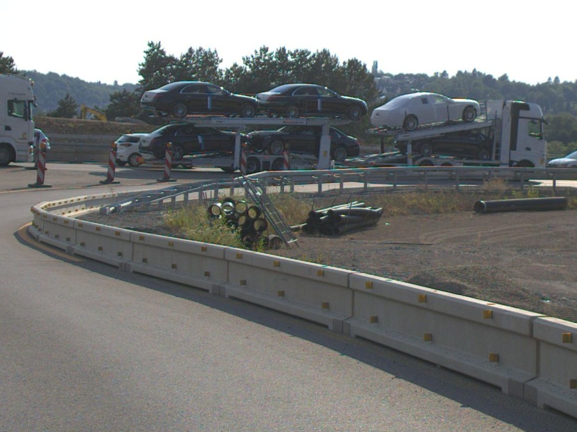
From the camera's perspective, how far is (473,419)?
9.91 m

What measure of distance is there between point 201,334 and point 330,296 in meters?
1.40

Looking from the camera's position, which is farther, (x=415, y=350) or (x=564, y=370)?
(x=415, y=350)

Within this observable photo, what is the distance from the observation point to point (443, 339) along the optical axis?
1202 cm

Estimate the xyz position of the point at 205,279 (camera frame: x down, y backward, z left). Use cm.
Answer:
(69, -1922, 92)

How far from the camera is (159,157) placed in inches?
2922

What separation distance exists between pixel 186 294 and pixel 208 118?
55.2 metres

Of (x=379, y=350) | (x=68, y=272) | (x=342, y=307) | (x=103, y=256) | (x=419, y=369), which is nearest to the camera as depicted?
(x=419, y=369)

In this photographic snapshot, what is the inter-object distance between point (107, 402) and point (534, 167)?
63155 mm

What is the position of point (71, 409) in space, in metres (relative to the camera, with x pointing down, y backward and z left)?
(1.13, -10.24, 1.28)

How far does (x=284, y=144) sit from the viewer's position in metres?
75.4

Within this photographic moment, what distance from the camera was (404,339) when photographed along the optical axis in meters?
12.9

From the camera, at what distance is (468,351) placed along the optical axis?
1182 centimetres

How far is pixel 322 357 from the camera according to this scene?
12789mm

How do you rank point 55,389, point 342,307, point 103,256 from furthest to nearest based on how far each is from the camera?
point 103,256 → point 342,307 → point 55,389

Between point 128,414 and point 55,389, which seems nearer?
point 128,414

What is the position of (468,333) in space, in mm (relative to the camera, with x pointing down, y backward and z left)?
(796, -11788, -1228)

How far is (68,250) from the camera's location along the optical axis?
26.1 meters

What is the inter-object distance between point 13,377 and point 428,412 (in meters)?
3.04

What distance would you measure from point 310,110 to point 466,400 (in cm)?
6549

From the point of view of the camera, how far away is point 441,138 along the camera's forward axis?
79.1m

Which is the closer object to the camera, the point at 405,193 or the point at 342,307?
the point at 342,307

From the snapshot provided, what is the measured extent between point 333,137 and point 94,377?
214 ft
